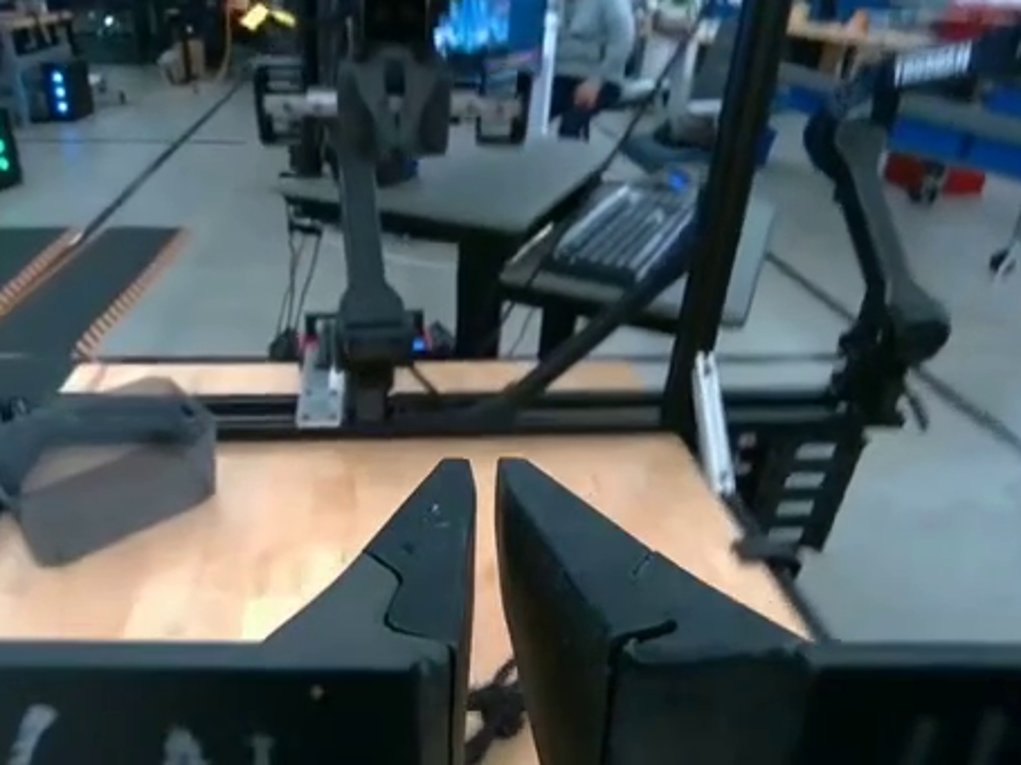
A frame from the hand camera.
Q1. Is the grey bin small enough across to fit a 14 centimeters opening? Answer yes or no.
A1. No

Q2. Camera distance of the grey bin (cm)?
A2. 65.3 centimeters

